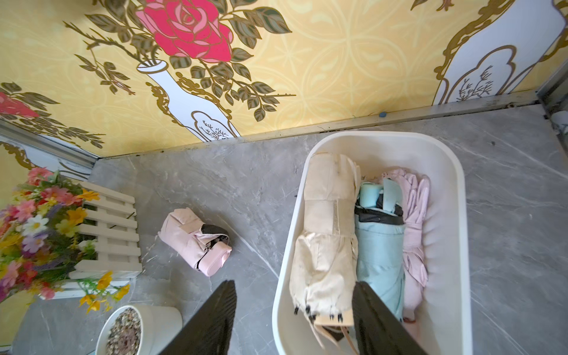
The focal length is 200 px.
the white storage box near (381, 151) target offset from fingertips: Right by 11 centimeters, up by 0 centimeters and forward by 18 centimeters.
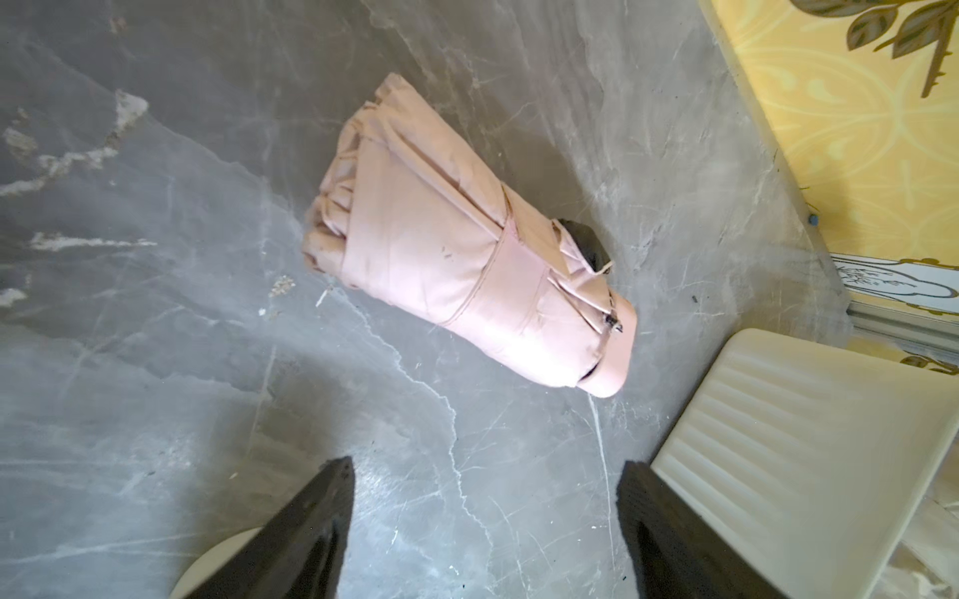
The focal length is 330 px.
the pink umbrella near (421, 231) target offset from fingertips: Left by 2 centimeters, up by 5 centimeters and forward by 5 centimeters.
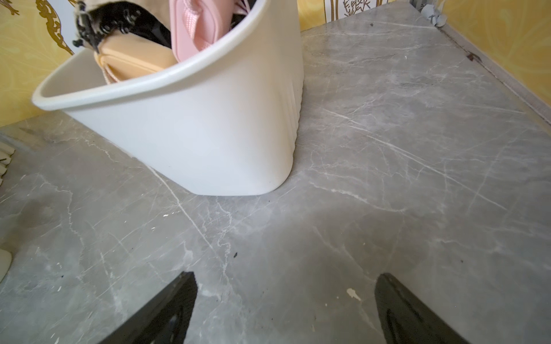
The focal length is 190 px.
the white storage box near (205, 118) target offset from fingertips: Left by 5 centimeters, up by 6 centimeters and forward by 5 centimeters.
